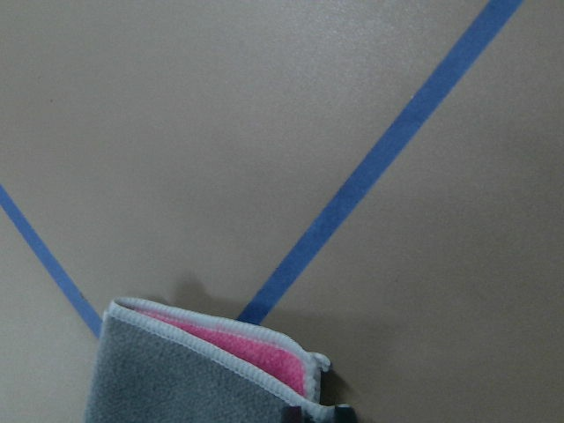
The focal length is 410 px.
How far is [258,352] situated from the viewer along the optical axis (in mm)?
171

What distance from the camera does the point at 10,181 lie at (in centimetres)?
26.5

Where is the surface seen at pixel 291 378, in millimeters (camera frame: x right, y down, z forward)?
(4, 69, 166)

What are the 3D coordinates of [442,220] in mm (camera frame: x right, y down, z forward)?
(61, 4, 155)

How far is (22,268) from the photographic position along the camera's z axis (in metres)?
0.255

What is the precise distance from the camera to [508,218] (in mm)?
146

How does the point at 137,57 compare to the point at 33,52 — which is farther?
the point at 33,52

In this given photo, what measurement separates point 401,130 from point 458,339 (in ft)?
0.272

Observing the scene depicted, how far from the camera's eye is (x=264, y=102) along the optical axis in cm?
19.0

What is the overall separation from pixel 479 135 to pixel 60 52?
0.243 metres

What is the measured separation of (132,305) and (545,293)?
6.84 inches

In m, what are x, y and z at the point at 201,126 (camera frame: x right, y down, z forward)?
(-0.041, -0.042, 0.204)

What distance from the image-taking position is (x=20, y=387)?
9.88 inches

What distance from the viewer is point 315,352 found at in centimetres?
17.3

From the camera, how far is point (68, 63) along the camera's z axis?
0.247m

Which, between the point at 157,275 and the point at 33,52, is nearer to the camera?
the point at 157,275

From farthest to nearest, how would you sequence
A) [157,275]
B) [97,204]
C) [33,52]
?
[33,52] > [97,204] > [157,275]

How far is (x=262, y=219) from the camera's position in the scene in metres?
0.187

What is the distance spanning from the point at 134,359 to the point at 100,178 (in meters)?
0.103

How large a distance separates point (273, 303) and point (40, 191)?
0.171 m

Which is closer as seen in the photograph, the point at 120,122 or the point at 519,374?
the point at 519,374

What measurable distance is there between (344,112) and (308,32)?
0.042 m

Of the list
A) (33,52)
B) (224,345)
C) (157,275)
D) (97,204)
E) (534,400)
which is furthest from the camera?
(33,52)
